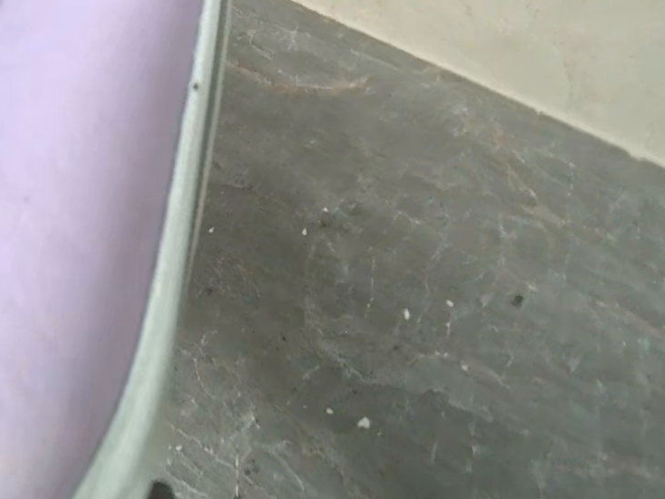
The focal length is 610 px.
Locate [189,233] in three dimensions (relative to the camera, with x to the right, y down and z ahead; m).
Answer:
(-0.023, -0.002, 0.094)

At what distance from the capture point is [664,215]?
18.22 inches

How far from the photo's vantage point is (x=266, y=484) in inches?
11.67

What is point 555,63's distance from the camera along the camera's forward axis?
20.18 inches

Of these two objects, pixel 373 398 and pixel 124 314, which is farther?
pixel 373 398

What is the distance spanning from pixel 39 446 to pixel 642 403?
1.173 feet

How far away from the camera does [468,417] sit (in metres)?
0.343

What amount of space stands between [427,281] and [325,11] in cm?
30.1

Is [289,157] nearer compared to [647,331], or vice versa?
[647,331]

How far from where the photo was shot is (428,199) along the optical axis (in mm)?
432

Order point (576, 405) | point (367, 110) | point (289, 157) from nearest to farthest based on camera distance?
point (576, 405), point (289, 157), point (367, 110)

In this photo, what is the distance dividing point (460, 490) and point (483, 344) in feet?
0.259

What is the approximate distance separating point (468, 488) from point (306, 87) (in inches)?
11.08

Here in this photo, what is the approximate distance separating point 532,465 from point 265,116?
256 millimetres

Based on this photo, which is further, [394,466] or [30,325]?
[394,466]

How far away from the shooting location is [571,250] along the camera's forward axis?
429 millimetres

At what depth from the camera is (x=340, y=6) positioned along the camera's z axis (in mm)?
571

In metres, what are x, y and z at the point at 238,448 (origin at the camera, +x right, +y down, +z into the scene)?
(-0.047, 0.087, 0.302)

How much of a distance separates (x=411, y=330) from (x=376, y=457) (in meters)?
0.073

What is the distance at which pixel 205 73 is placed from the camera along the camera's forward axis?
105 millimetres

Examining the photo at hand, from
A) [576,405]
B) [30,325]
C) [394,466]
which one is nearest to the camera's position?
[30,325]

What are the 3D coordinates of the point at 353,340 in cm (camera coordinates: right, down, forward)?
(0.6, 4.4, 35.4)

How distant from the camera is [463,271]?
401 millimetres
